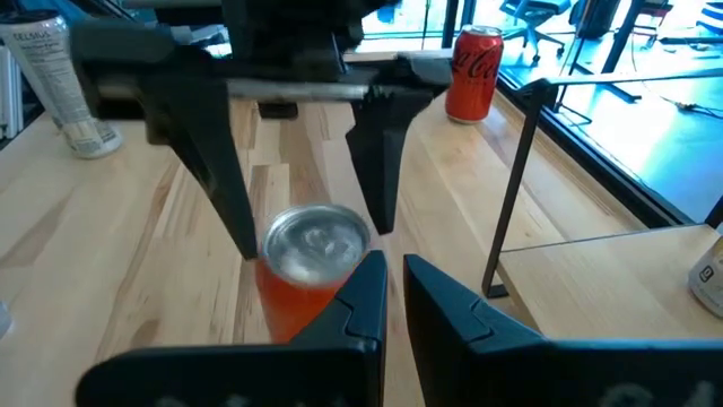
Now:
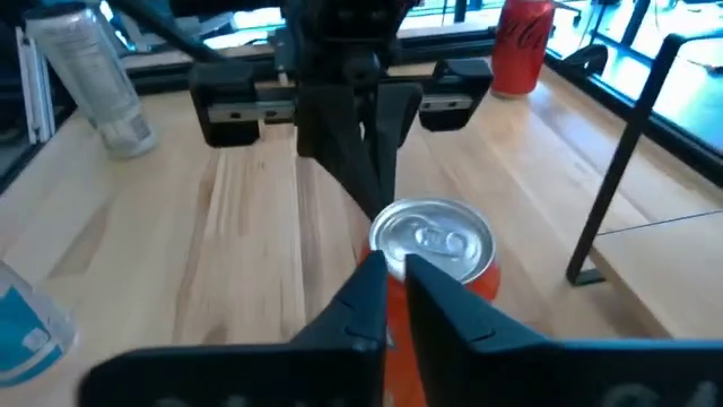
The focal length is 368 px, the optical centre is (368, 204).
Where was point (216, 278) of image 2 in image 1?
[158, 276]
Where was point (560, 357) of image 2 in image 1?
on the gripper
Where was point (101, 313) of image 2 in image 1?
[40, 304]
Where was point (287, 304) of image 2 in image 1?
[221, 303]
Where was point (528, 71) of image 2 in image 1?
[479, 99]
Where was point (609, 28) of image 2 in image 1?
[590, 62]
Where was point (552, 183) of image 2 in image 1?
[487, 204]
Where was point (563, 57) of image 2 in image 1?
[517, 87]
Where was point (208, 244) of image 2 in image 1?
[155, 244]
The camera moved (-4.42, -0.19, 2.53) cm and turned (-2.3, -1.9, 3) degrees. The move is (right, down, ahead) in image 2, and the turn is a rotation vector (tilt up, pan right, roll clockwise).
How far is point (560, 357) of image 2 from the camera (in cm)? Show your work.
Same point in image 1: it moves with the camera, so can't triangulate
Estimated depth ≈ 3.5 cm
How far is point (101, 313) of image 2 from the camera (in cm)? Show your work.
Same point in image 1: (40, 304)
Lens distortion: small
Without the rotation = (40, 304) rotated by (2.3, 1.9, -3) degrees = (70, 302)
Parallax in x = 70 - 101 = -31 px
Pixels from centre = 70 - 368 = -298 px
Depth = (focal length × move right - pixels from centre × move ahead) / parallax = (368 × (-4.42) - (-298) × 2.53) / (-31) = (-1626.56 - (-753.94)) / (-31) = -872.62 / (-31) = 28.1 cm
